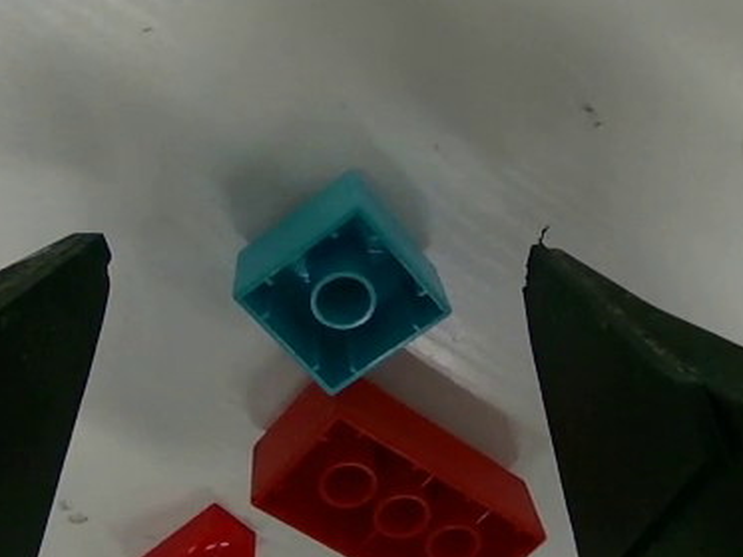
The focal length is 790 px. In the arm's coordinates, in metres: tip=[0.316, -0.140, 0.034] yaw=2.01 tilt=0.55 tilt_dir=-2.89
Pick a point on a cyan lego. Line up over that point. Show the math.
Cyan lego: at (339, 283)
Spot straight below the gripper: (308, 243)
Gap right in the image ~ 0.006 m
Gap up in the image ~ -0.011 m
Image right, in the arm's axes = (cos(yaw), sin(yaw)) = (cos(2.01), sin(2.01)) = (-0.425, 0.905)
Image up, in the arm's axes = (-sin(yaw), cos(yaw)) = (-0.905, -0.425)
Move = gap right * image right + gap up * image up = 0.006 * (-0.425, 0.905) + (-0.011) * (-0.905, -0.425) = (0.007, 0.010) m
New position = tip + move = (0.316, -0.140) + (0.007, 0.010) = (0.323, -0.130) m
Length of the move = sqrt(0.007**2 + 0.010**2) = 0.012 m
Lined up before moving (within 0.02 m)? 0.012 < 0.02, so yes
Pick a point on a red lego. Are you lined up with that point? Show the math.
Red lego: at (353, 468)
Spot straight below the gripper: (308, 243)
Gap right in the image ~ 0.009 m
Gap up in the image ~ -0.056 m
Image right, in the arm's axes = (cos(yaw), sin(yaw)) = (cos(2.01), sin(2.01)) = (-0.425, 0.905)
Image up, in the arm's axes = (-sin(yaw), cos(yaw)) = (-0.905, -0.425)
Move = gap right * image right + gap up * image up = 0.009 * (-0.425, 0.905) + (-0.056) * (-0.905, -0.425) = (0.047, 0.032) m
New position = tip + move = (0.316, -0.140) + (0.047, 0.032) = (0.363, -0.108) m
Length of the move = sqrt(0.047**2 + 0.032**2) = 0.057 m
Lined up (within 0.02 m)? 0.057 >= 0.02, so no
